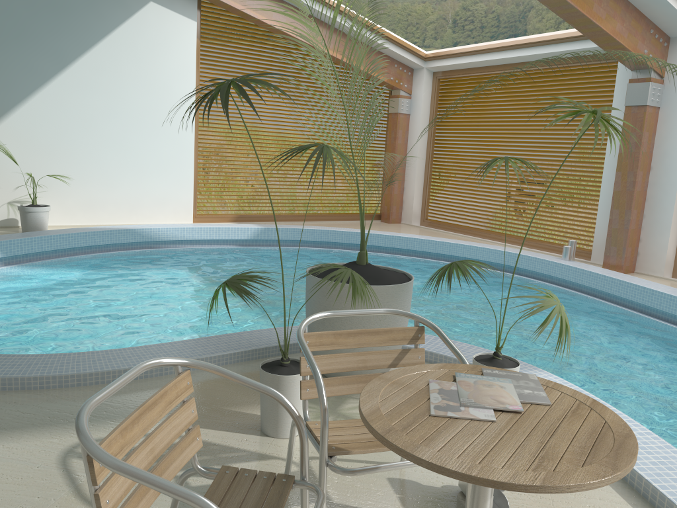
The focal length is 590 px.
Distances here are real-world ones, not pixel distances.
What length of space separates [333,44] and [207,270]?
5.09 metres

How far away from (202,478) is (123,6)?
8253mm

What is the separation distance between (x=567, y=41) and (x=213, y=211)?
11733 millimetres

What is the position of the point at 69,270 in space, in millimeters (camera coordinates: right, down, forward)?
(-3282, 198, 7160)

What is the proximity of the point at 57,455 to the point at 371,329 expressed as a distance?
58.0 inches

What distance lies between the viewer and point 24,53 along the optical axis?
8150mm

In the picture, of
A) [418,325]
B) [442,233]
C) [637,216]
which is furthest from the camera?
[442,233]

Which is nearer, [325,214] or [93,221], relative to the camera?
[93,221]

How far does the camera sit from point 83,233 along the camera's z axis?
8.01 m

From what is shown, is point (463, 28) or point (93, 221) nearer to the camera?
point (93, 221)

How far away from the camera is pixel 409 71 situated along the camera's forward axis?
11477 mm

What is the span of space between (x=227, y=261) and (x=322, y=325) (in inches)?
202

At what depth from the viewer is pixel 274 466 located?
2.56 meters

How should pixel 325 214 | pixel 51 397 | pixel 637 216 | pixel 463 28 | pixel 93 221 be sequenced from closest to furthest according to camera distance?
pixel 51 397
pixel 637 216
pixel 93 221
pixel 325 214
pixel 463 28

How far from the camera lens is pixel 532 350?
5215 millimetres

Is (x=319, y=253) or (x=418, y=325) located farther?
(x=319, y=253)

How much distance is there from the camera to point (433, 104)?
11430 millimetres

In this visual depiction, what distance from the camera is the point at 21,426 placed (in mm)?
2764

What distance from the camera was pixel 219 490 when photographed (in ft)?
5.70

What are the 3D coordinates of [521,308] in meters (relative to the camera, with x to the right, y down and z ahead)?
(2.08, 0.62, 6.69)

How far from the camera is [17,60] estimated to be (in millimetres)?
8123

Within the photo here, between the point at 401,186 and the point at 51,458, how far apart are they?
9.95m

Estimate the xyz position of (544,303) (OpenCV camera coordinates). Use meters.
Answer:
(0.97, 0.23, 2.76)
